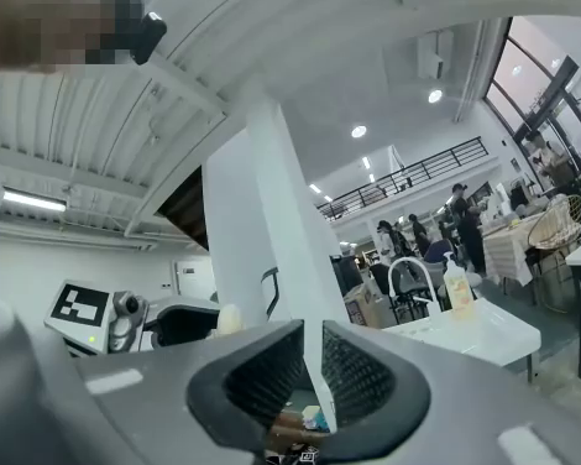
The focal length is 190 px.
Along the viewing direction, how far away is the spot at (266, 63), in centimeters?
Approx. 123.4 centimeters

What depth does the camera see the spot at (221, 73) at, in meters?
Approx. 1.263 meters

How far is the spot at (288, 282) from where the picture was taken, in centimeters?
Approx. 92.5 centimeters

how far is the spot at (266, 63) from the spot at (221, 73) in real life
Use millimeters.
Approx. 384 millimeters

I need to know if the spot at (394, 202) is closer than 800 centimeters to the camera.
Yes

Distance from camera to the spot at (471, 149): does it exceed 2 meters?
Yes

